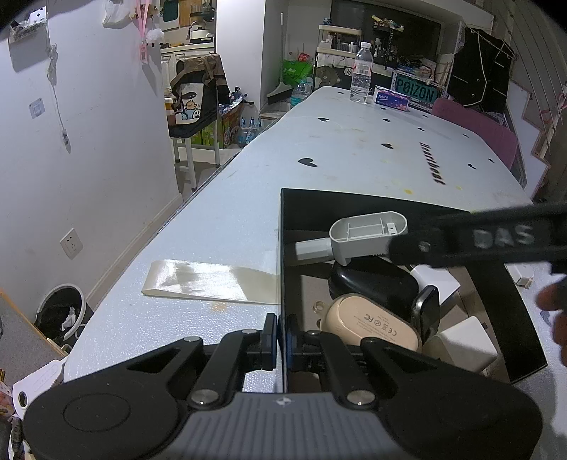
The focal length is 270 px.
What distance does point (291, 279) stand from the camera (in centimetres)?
23.0

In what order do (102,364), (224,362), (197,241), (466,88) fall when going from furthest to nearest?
(466,88)
(197,241)
(102,364)
(224,362)

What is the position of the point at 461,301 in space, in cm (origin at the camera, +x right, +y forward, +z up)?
(18.3, 22.5, -4.4)

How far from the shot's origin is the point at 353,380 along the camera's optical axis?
6.5 cm

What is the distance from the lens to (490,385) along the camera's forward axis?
5.0 centimetres

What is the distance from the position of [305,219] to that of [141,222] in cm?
117.6

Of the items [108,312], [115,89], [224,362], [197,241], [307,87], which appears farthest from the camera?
[307,87]

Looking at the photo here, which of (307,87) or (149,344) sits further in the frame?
(307,87)

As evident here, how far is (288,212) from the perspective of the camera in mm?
227

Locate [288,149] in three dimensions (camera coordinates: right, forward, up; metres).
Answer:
(0.010, 0.423, 0.186)

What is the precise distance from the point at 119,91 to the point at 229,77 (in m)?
1.374

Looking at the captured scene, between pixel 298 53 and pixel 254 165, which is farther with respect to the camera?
pixel 298 53

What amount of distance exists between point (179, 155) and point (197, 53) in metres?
1.014

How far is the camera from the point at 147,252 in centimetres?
24.0

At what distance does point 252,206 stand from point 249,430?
27.5cm

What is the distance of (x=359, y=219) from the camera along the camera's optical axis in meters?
0.212

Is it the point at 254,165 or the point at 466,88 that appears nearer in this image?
the point at 254,165

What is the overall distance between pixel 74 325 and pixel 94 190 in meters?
0.527

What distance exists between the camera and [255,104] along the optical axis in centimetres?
192.5

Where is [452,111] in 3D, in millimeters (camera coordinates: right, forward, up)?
(1133, 1294, 982)

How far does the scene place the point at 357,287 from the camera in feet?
0.638

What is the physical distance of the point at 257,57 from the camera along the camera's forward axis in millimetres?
1619

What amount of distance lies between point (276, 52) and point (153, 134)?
4.730 feet
